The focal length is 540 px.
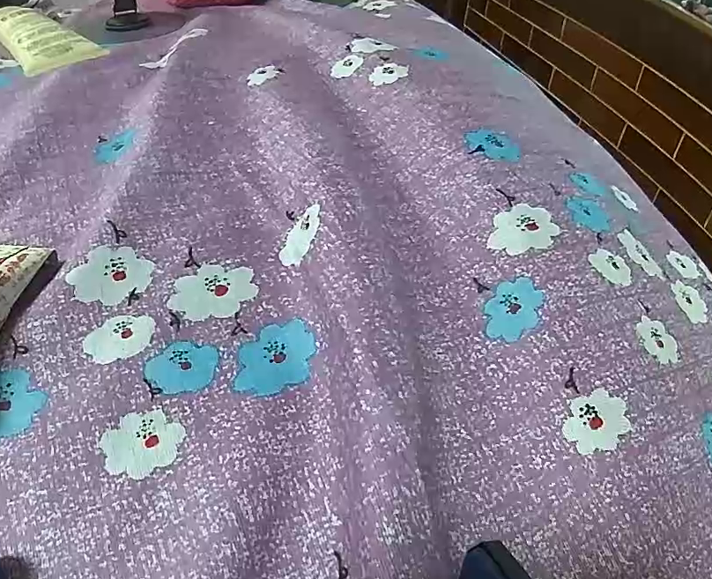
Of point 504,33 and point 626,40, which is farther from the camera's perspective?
point 504,33

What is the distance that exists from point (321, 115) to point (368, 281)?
0.390 ft

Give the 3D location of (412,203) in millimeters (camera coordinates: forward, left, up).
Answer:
(204, -22, 33)

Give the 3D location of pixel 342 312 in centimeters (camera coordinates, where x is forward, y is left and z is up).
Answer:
(13.7, 0.3, -0.6)

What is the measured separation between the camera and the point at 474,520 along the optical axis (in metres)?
0.115

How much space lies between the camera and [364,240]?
161 mm

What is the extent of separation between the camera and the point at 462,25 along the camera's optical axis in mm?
1210

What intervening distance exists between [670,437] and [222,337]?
0.132 meters

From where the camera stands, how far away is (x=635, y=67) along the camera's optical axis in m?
0.729

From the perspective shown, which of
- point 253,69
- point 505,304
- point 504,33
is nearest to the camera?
point 505,304

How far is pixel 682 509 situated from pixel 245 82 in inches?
9.95

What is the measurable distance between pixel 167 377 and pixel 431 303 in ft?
0.263

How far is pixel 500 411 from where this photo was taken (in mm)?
138

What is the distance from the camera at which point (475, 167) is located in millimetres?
207

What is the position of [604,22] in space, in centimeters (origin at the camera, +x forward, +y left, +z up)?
(77.2, -43.8, 45.9)

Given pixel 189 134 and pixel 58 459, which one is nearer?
pixel 58 459

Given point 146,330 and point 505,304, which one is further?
point 505,304

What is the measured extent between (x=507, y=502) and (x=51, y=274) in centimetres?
14.5

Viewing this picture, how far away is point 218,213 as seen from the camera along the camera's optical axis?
180mm

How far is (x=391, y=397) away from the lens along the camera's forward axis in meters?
0.119

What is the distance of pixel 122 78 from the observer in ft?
0.836

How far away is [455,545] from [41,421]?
0.339ft

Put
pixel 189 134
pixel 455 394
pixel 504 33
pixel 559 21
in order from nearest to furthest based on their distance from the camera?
pixel 455 394 < pixel 189 134 < pixel 559 21 < pixel 504 33
